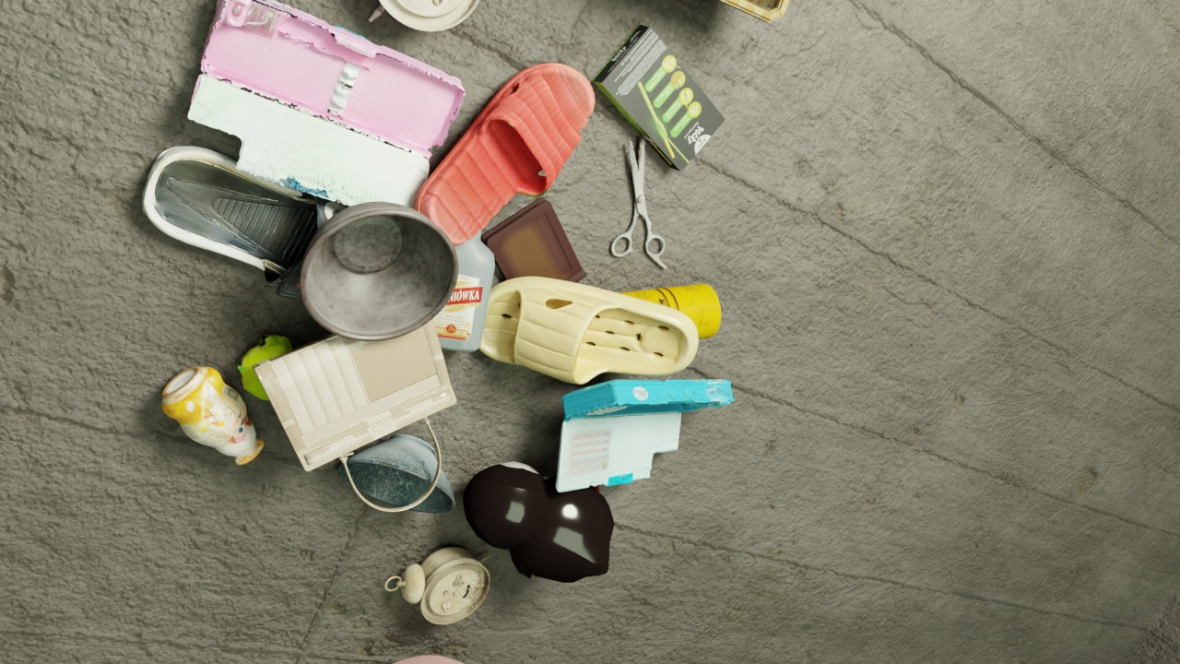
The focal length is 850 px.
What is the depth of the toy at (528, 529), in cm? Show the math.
Edges: (462, 499), (609, 548)
True size across the line of sight ≈ 18.9 cm
Apparent size = sqrt((609 - 462)^2 + (548 - 499)^2) = 155 px
Depth = focal length * true size / apparent size = 850 * 18.9 / 155 = 103.6 cm
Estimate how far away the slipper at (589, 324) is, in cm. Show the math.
Edges: (486, 311), (692, 361)
True size across the line of sight ≈ 23.7 cm
Apparent size = sqrt((692 - 486)^2 + (361 - 311)^2) = 212 px
Depth = focal length * true size / apparent size = 850 * 23.7 / 212 = 95.0 cm
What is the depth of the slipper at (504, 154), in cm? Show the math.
Edges: (580, 72), (449, 239)
True size across the line of sight ≈ 21.6 cm
Apparent size = sqrt((580 - 449)^2 + (239 - 72)^2) = 212 px
Depth = focal length * true size / apparent size = 850 * 21.6 / 212 = 86.6 cm
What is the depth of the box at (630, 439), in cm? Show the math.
Edges: (562, 423), (732, 401)
True size across the line of sight ≈ 21.2 cm
Apparent size = sqrt((732 - 562)^2 + (423 - 401)^2) = 171 px
Depth = focal length * true size / apparent size = 850 * 21.2 / 171 = 105.4 cm
